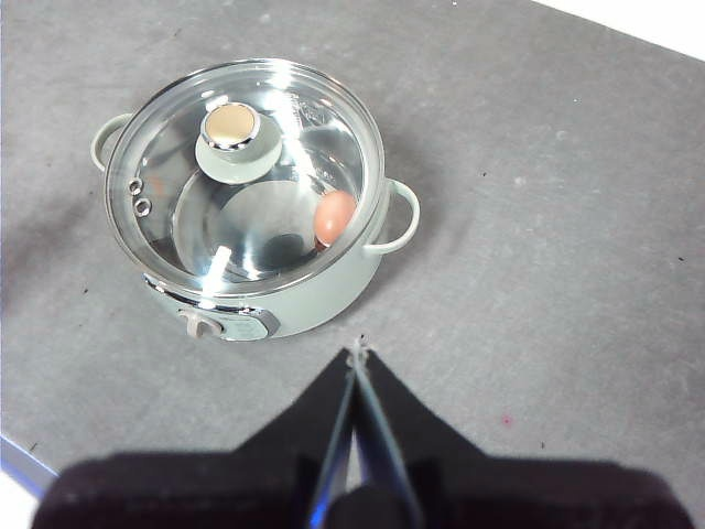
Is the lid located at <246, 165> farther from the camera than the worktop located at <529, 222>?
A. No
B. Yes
A. No
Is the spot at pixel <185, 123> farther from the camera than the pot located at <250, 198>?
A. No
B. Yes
A. No
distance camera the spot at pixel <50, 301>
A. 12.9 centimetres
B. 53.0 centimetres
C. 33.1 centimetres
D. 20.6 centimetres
B. 53.0 centimetres
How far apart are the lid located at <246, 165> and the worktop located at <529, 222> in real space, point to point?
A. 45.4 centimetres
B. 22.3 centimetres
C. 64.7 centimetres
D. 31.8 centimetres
D. 31.8 centimetres
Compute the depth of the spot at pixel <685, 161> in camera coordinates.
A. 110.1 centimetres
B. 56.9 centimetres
B. 56.9 centimetres
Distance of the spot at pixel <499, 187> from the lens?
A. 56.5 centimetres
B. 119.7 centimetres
A. 56.5 centimetres
